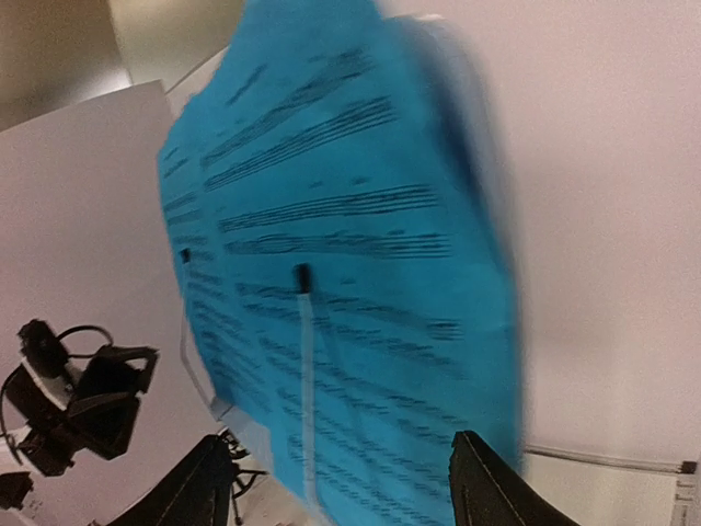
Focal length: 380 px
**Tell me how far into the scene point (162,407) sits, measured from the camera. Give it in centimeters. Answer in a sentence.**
The camera is separated from point (162,407) by 87.0 centimeters.

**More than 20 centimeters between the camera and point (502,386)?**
no

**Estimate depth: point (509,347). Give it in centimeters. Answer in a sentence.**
Relative to the camera, point (509,347) sits at a depth of 10.6 centimeters.

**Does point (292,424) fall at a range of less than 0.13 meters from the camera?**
no

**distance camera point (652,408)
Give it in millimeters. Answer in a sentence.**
The range from the camera to point (652,408) is 453 millimeters.

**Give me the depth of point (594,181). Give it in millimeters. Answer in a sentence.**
Point (594,181) lies at roughly 401 millimeters from the camera.

